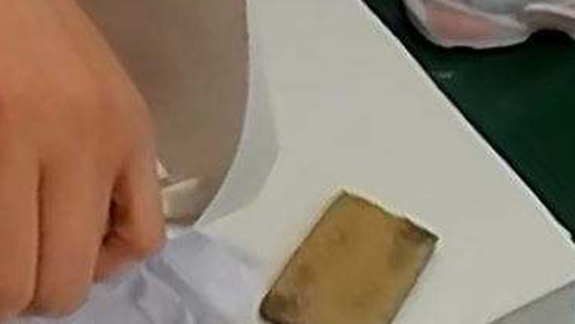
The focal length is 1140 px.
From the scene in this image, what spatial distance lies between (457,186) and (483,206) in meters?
0.02

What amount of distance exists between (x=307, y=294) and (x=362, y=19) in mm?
183

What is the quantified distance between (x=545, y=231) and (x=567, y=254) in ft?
0.05

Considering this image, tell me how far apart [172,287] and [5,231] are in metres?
0.14

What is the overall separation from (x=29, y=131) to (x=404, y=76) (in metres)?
0.34

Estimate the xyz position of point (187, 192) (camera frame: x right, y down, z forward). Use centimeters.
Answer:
(-2.9, 0.9, 33.6)

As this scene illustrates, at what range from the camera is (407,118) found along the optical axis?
585 mm

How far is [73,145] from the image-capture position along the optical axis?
28.6 cm

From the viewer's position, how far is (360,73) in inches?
23.82

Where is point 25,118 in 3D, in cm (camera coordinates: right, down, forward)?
(-6.1, -1.0, 27.0)

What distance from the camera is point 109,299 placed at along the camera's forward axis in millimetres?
406

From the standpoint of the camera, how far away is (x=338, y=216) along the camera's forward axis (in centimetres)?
51.6

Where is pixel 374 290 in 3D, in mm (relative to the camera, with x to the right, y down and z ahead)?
(37, 55, 489)

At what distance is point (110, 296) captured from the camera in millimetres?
405

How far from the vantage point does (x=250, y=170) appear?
1.125ft

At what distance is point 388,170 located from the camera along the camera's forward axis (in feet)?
1.92

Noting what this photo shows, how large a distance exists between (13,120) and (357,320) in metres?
0.24

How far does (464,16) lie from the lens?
0.73m
